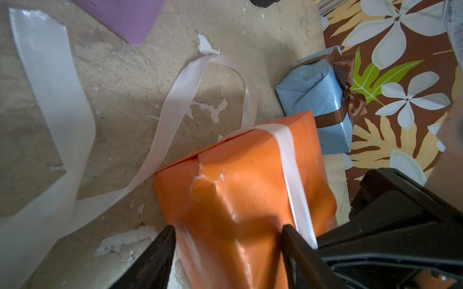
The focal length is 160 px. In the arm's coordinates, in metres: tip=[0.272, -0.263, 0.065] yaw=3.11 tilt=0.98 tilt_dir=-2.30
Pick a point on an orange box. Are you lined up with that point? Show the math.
Orange box: at (222, 193)
Going straight down, the gripper lands at: (230, 234)
Offset right in the picture ≈ -0.025 m
Offset up in the picture ≈ 0.024 m
Picture right, in the arm's axes = (cos(yaw), sin(yaw)) = (cos(3.11), sin(3.11)) = (-1.000, 0.032)
Picture up, in the arm's axes = (-sin(yaw), cos(yaw)) = (-0.032, -1.000)
Move = offset right * picture right + offset up * picture up = -0.025 * (-1.000, 0.032) + 0.024 * (-0.032, -1.000) = (0.024, -0.025) m
New position = tip + move = (0.272, -0.263) + (0.024, -0.025) = (0.296, -0.288) m
Length of the move = sqrt(0.024^2 + (-0.025)^2) = 0.035 m
Lined up (within 0.02 m)? 0.035 >= 0.02, so no
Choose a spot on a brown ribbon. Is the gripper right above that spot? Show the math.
Brown ribbon: at (356, 112)
Going straight down, the gripper lands at: (230, 234)
Offset right in the picture ≈ 0.275 m
Offset up in the picture ≈ 0.140 m
Picture right, in the arm's axes = (cos(yaw), sin(yaw)) = (cos(3.11), sin(3.11)) = (-1.000, 0.032)
Picture up, in the arm's axes = (-sin(yaw), cos(yaw)) = (-0.032, -1.000)
Move = offset right * picture right + offset up * picture up = 0.275 * (-1.000, 0.032) + 0.140 * (-0.032, -1.000) = (-0.279, -0.131) m
New position = tip + move = (0.272, -0.263) + (-0.279, -0.131) = (-0.007, -0.394) m
Length of the move = sqrt((-0.279)^2 + (-0.131)^2) = 0.308 m
Lined up (within 0.02 m)? 0.308 >= 0.02, so no
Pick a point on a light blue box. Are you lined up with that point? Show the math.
Light blue box: at (309, 89)
Going straight down, the gripper lands at: (230, 234)
Offset right in the picture ≈ 0.156 m
Offset up in the picture ≈ 0.149 m
Picture right, in the arm's axes = (cos(yaw), sin(yaw)) = (cos(3.11), sin(3.11)) = (-1.000, 0.032)
Picture up, in the arm's axes = (-sin(yaw), cos(yaw)) = (-0.032, -1.000)
Move = offset right * picture right + offset up * picture up = 0.156 * (-1.000, 0.032) + 0.149 * (-0.032, -1.000) = (-0.161, -0.144) m
New position = tip + move = (0.272, -0.263) + (-0.161, -0.144) = (0.111, -0.407) m
Length of the move = sqrt((-0.161)^2 + (-0.144)^2) = 0.216 m
Lined up (within 0.02 m)? 0.216 >= 0.02, so no
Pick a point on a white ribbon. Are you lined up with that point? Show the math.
White ribbon: at (55, 215)
Going straight down, the gripper lands at: (230, 234)
Offset right in the picture ≈ -0.076 m
Offset up in the picture ≈ 0.013 m
Picture right, in the arm's axes = (cos(yaw), sin(yaw)) = (cos(3.11), sin(3.11)) = (-1.000, 0.032)
Picture up, in the arm's axes = (-sin(yaw), cos(yaw)) = (-0.032, -1.000)
Move = offset right * picture right + offset up * picture up = -0.076 * (-1.000, 0.032) + 0.013 * (-0.032, -1.000) = (0.076, -0.015) m
New position = tip + move = (0.272, -0.263) + (0.076, -0.015) = (0.348, -0.278) m
Length of the move = sqrt(0.076^2 + (-0.015)^2) = 0.077 m
Lined up (within 0.02 m)? 0.077 >= 0.02, so no
